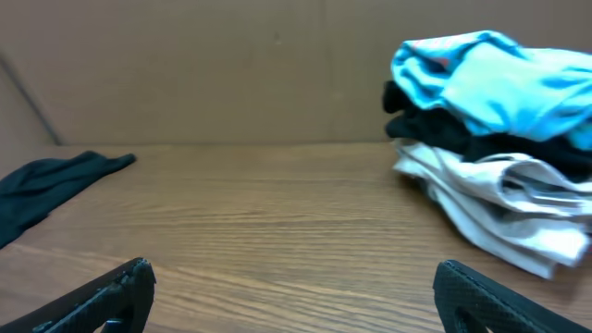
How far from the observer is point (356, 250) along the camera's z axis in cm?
35.5

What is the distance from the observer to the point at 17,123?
0.856 metres

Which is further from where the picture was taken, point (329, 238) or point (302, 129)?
point (302, 129)

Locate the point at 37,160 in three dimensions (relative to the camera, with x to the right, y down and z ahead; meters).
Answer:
(-0.656, -0.012, 0.761)

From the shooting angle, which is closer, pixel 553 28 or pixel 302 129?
pixel 553 28

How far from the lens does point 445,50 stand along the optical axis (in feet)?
1.094

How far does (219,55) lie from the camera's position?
1.979ft

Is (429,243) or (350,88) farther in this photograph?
(350,88)

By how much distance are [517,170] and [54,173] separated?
85.4 centimetres

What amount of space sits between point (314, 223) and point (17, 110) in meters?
0.966

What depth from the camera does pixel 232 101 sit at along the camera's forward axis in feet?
2.148

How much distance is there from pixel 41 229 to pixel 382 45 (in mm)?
651

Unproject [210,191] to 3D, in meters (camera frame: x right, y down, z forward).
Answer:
(-0.146, 0.046, 0.529)

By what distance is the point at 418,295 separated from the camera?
29.0cm

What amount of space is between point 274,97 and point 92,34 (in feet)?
1.424

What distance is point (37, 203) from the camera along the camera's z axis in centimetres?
54.6

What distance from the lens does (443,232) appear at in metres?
0.360
